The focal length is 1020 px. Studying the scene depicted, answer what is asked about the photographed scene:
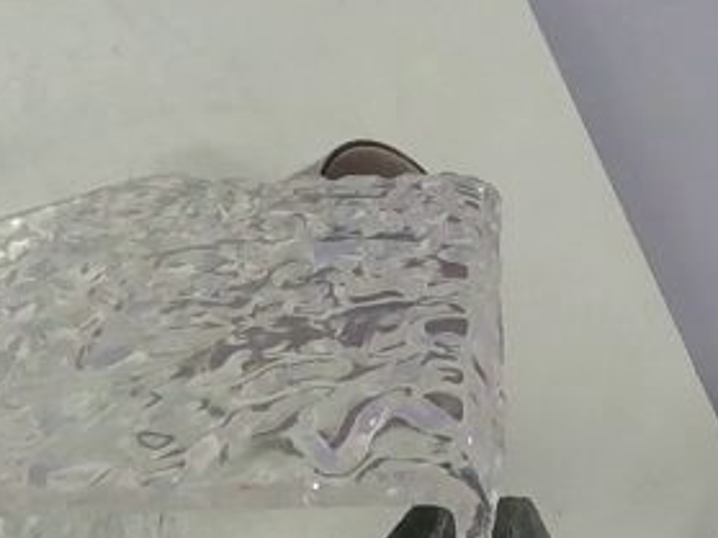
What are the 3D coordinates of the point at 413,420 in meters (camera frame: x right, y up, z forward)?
(0.006, -0.017, 0.112)

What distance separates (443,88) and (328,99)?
11.8cm

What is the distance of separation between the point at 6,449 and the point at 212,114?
369 millimetres

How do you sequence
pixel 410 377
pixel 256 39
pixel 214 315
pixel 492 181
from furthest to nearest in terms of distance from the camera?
pixel 492 181 → pixel 256 39 → pixel 214 315 → pixel 410 377

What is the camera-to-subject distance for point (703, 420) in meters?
0.77

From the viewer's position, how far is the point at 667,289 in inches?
32.03

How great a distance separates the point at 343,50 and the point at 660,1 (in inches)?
12.15

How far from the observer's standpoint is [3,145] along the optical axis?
0.39 metres

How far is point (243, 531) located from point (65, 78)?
18.9 cm

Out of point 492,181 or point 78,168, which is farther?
point 492,181

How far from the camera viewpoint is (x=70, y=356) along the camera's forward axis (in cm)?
14.2

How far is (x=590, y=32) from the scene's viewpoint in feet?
2.61

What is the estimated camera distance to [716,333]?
0.80 metres

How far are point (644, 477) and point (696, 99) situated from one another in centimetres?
29.6

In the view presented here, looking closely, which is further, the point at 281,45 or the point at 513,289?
the point at 513,289

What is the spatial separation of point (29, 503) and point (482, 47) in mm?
623

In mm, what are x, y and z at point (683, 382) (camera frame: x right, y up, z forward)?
(252, -87, 761)

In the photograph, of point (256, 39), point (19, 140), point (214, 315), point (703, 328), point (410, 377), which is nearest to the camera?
point (410, 377)

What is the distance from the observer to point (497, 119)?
67.7 centimetres

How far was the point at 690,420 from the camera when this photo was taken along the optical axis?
745 millimetres

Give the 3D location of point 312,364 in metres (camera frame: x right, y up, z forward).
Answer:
(-0.005, -0.012, 0.129)

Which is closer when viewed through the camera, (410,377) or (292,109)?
(410,377)

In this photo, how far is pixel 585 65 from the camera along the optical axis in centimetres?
80.5
